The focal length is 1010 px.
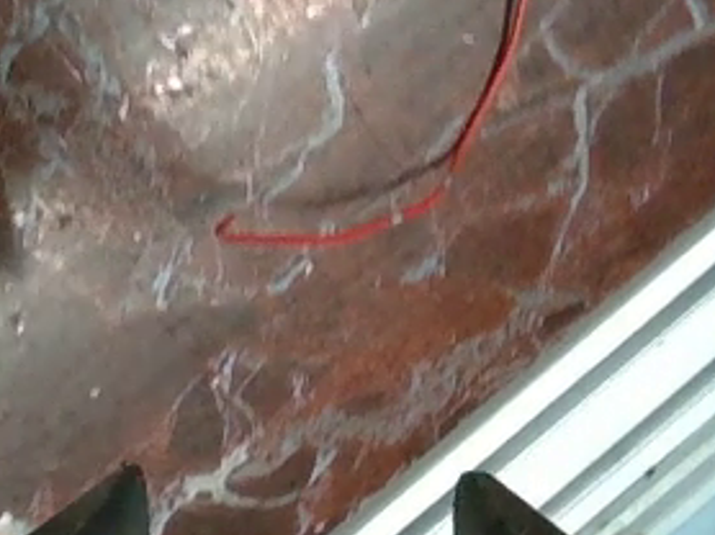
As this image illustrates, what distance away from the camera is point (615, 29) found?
0.678 ft

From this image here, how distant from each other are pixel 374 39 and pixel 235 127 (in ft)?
0.10

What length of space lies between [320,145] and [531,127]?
0.154 feet

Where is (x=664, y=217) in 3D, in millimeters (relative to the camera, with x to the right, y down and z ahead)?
(70, -11, 237)

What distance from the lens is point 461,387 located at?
0.23 meters

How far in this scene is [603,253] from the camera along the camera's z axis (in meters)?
0.23

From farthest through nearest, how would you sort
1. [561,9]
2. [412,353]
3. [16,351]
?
1. [412,353]
2. [561,9]
3. [16,351]

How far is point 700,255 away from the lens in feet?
0.81

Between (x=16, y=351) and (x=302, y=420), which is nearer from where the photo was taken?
(x=16, y=351)

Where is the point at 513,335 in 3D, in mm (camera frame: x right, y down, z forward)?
(35, 16, 232)

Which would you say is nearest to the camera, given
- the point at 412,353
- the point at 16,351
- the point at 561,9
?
the point at 16,351

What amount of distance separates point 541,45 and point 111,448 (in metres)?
0.12

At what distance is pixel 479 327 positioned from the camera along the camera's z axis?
0.741 ft

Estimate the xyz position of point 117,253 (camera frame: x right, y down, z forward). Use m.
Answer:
(-0.043, -0.002, 0.177)

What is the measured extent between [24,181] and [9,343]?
0.100ft

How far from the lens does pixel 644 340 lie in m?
0.25

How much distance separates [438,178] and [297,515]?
83 millimetres

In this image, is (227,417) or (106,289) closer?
(106,289)

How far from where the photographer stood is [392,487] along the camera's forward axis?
0.775 ft

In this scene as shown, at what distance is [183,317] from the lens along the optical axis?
189mm

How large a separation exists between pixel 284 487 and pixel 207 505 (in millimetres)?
18

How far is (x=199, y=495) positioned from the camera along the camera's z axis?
0.21 m

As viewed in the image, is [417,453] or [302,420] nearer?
[302,420]
